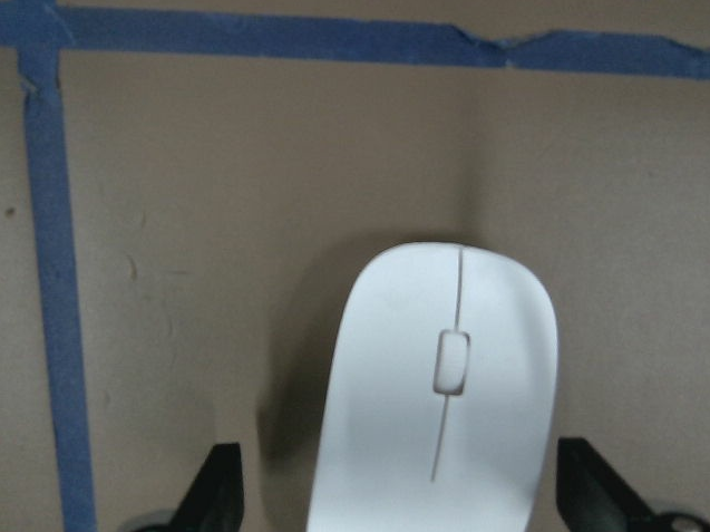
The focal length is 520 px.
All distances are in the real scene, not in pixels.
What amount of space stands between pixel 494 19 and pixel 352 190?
0.055m

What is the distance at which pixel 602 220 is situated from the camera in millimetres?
138

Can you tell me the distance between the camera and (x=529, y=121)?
0.132m

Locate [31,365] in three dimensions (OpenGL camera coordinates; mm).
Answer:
(-91, -28, -145)

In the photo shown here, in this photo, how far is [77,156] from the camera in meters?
0.132

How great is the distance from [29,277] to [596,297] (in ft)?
0.510

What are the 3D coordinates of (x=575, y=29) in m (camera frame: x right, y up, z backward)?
(0.055, 0.059, -0.127)

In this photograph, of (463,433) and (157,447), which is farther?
(157,447)

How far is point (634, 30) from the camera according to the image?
127 mm

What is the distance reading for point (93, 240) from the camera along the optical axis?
0.451 ft

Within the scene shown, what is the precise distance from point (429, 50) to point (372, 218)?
1.74 inches

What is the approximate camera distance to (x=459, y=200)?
136 millimetres

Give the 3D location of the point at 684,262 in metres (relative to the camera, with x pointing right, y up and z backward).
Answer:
(0.092, 0.001, -0.142)

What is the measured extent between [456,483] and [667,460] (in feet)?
0.245

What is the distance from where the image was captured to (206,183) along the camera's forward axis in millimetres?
134

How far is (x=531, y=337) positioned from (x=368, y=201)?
5.4 centimetres

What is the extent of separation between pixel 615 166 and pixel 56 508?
18.9cm

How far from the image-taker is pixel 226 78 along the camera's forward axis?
128 millimetres

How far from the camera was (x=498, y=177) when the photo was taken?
0.444 ft
